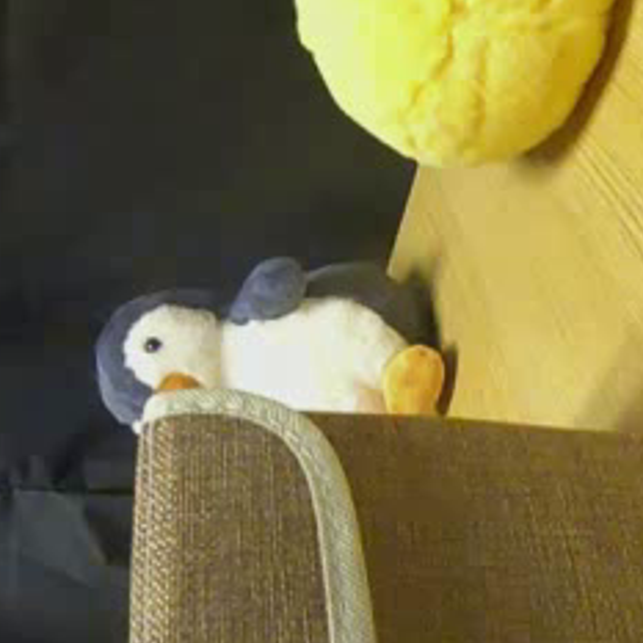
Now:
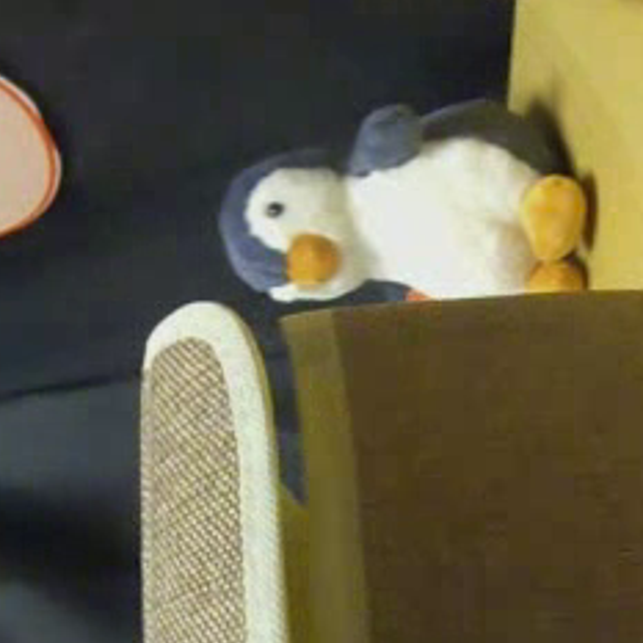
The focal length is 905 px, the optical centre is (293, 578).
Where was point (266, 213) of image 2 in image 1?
[143, 348]
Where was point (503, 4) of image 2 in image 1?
[406, 172]
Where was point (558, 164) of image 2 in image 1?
[425, 334]
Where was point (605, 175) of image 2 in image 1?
[468, 349]
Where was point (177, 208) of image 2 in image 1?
[48, 332]
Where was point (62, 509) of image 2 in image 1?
out of view
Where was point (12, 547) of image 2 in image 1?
out of view
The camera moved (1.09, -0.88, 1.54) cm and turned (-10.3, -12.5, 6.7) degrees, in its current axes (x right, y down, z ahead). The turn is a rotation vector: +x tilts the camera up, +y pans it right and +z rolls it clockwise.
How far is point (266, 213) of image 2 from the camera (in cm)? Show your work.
Match in image 1: (143, 348)
Lens distortion: too large to triangulate
Depth ~ 48.1 cm
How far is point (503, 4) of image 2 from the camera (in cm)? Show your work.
Match in image 1: (406, 172)
Lens distortion: too large to triangulate
Depth ~ 55.3 cm
